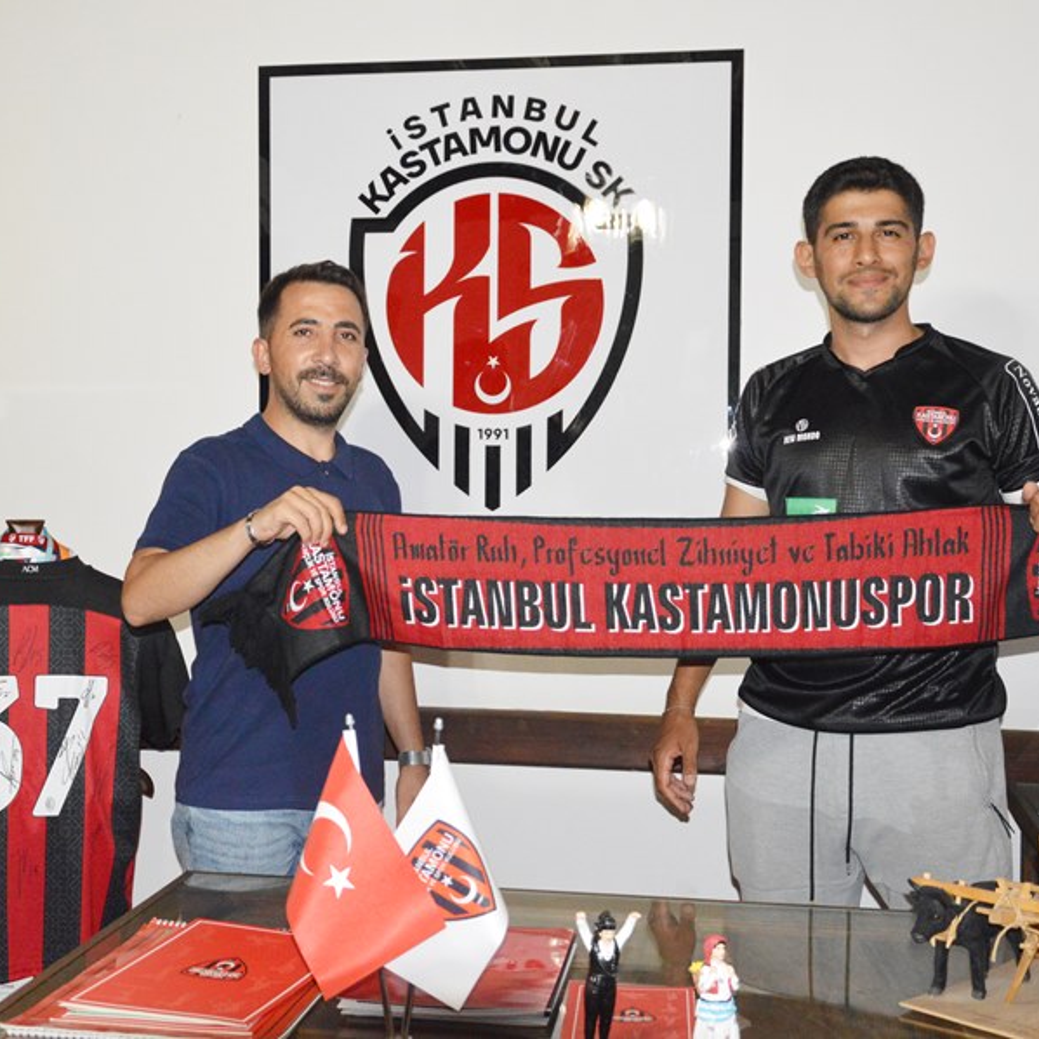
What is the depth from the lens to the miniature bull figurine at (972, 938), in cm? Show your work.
Edges: (910, 936), (1021, 936)
True span across the view ≈ 12.2 cm
Apparent span = 1021 − 910 = 111 px
Focal length ≈ 1690 px
Distance = focal length × true span / apparent span = 1690 × 12.2 / 111 = 185.7 cm
